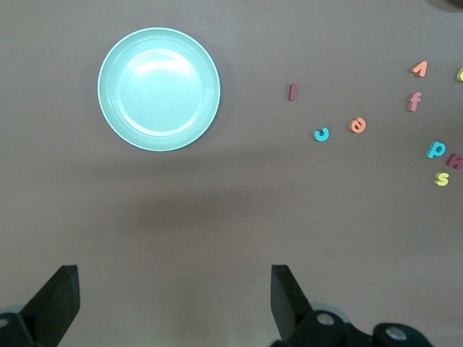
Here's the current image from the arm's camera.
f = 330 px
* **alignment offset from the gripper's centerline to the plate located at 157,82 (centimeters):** 5.6 to the left, 13.9 up
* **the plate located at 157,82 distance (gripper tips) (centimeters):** 41.9
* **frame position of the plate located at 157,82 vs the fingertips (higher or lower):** higher
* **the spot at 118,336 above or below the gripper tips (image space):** below
